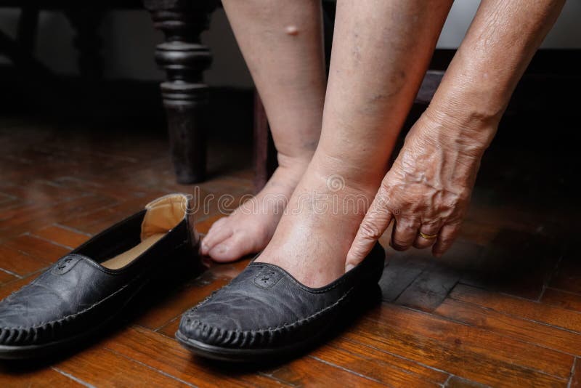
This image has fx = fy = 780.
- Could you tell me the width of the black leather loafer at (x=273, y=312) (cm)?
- Approximately 9.3 cm.
